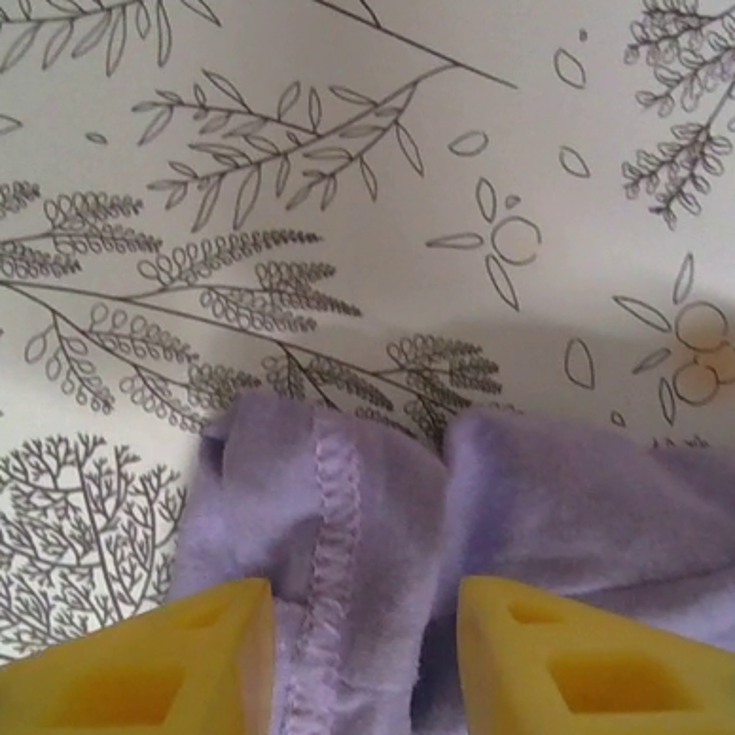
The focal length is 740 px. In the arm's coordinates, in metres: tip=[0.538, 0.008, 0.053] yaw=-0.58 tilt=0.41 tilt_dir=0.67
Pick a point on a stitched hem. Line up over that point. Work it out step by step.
Stitched hem: at (305, 722)
Where the gripper would land: (349, 557)
Error right in the image ≈ -0.007 m
Error up in the image ≈ -0.025 m
Image right, in the arm's axes = (cos(yaw), sin(yaw)) = (cos(-0.58), sin(-0.58)) = (0.836, -0.548)
Image up, in the arm's axes = (-sin(yaw), cos(yaw)) = (0.548, 0.836)
Move = error right × image right + error up × image up = -0.007 × (0.836, -0.548) + (-0.025) × (0.548, 0.836) = (-0.020, -0.017) m
New position = tip + move = (0.538, 0.008) + (-0.020, -0.017) = (0.518, -0.009) m
Length of the move = √((-0.020)² + (-0.017)²) = 0.026 m
Lined up before the move (within 0.02 m)? 0.026 ≥ 0.02, so no
